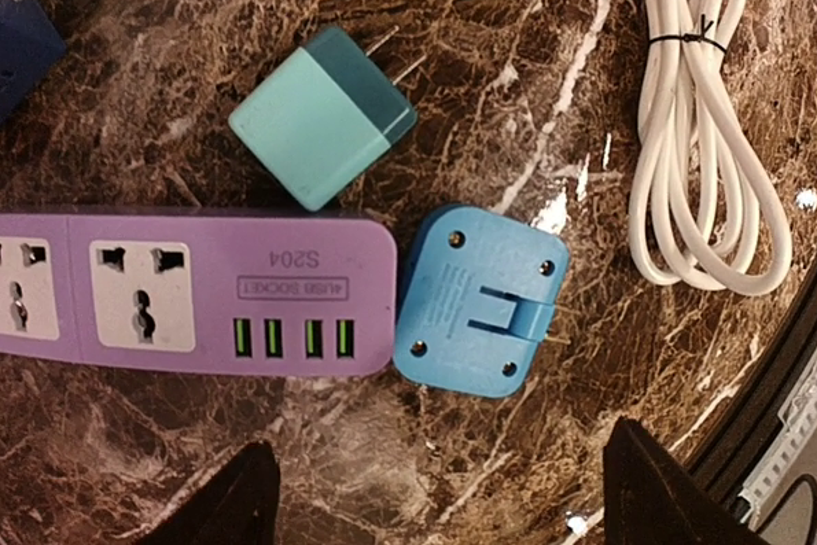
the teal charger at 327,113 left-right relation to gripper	left
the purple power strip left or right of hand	left
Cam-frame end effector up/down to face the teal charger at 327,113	up
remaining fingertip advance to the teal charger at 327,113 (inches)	2.8
